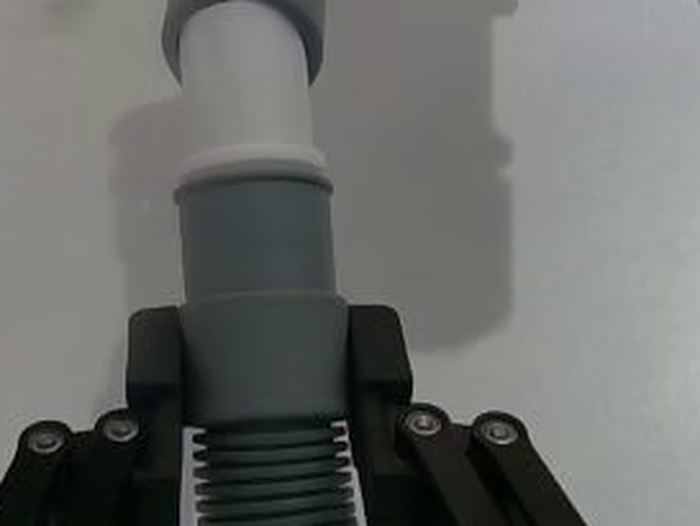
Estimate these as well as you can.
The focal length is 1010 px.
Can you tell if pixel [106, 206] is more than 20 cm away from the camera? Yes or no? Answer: Yes.
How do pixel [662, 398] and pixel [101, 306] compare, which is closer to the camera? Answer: Pixel [662, 398].
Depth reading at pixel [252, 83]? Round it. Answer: 17 cm from the camera.
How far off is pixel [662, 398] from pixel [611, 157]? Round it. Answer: I get 7 cm.
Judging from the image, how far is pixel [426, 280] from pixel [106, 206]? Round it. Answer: Somewhere around 11 cm.
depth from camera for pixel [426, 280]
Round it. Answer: That's 27 cm.
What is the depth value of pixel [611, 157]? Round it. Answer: 28 cm, roughly.
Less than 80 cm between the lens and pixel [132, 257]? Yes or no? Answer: Yes.
